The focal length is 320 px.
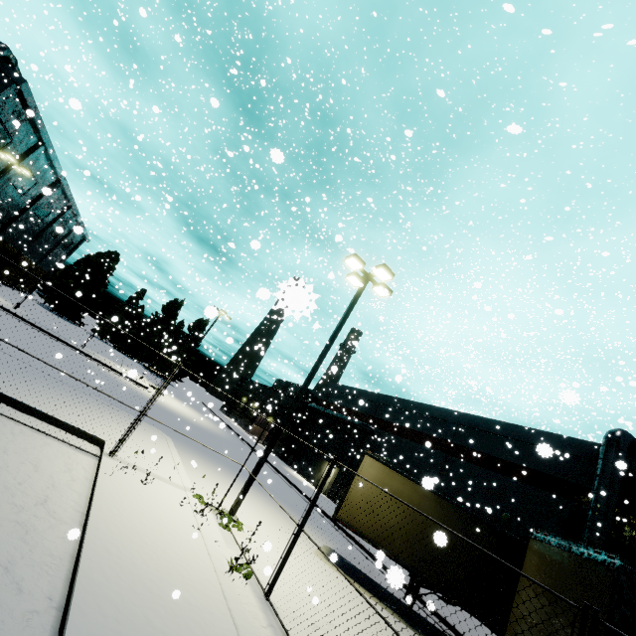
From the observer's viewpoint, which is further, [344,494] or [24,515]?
[344,494]

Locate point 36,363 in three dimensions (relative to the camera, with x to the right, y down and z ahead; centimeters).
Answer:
(-1299, 209, 1466)

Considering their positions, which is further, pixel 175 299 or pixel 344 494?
pixel 175 299

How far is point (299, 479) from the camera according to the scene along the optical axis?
1143 inches

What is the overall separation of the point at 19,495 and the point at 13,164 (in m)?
33.3

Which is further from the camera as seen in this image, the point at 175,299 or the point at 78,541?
the point at 175,299

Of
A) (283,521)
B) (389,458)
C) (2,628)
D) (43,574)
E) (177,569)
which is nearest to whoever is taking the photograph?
(2,628)

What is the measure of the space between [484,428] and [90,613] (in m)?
24.5

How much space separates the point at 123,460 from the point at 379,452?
24.2 m

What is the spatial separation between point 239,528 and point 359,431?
76.2 feet

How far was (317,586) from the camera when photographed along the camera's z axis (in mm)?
9102

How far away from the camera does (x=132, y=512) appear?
6453 mm

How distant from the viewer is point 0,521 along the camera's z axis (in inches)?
176

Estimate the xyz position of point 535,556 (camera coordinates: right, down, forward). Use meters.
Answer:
(4.42, 4.84, 6.47)

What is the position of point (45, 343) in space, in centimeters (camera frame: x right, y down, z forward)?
(-1801, 167, 2100)

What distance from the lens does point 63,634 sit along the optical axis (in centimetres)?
334

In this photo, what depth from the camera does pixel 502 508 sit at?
762 inches

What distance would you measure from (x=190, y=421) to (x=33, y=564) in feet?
75.6

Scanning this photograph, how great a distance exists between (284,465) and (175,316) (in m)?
38.1

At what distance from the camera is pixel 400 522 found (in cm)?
1164

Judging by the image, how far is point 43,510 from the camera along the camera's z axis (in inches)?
205

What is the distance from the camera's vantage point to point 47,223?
1971 inches

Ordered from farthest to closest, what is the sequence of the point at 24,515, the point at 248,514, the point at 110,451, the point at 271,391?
1. the point at 271,391
2. the point at 248,514
3. the point at 110,451
4. the point at 24,515
